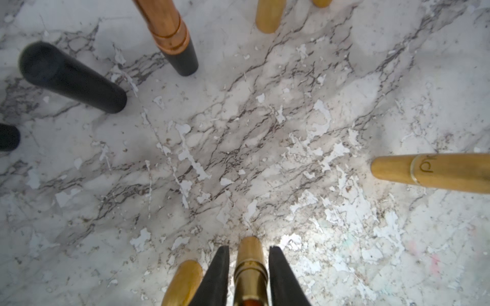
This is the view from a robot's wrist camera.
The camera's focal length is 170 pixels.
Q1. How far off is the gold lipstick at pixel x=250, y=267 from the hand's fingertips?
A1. roughly 0.008 m

